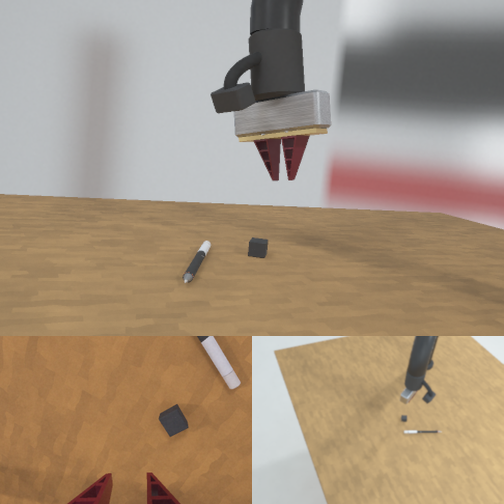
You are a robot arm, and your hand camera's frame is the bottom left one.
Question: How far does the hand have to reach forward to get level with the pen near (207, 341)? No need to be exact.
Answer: About 7 cm.

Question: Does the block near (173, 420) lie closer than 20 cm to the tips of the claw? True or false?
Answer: True.

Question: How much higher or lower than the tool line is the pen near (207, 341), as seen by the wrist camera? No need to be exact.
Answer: 8 cm up.

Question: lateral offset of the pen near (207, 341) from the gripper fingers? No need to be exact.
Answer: 6 cm right.

